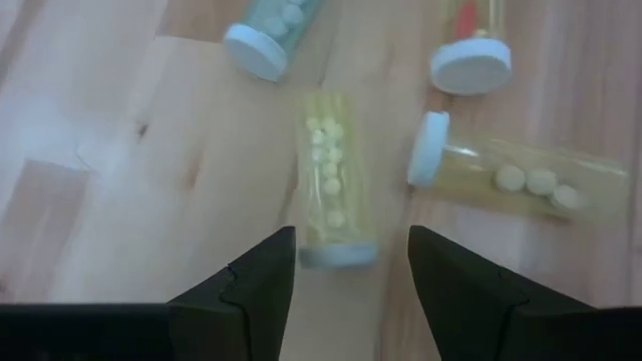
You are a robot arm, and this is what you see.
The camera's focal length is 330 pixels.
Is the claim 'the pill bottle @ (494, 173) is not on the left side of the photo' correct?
yes

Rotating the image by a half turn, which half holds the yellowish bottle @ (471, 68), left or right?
left

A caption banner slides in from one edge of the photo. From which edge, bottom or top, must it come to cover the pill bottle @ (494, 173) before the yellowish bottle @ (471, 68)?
bottom

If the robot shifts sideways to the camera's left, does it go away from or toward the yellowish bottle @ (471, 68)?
away from

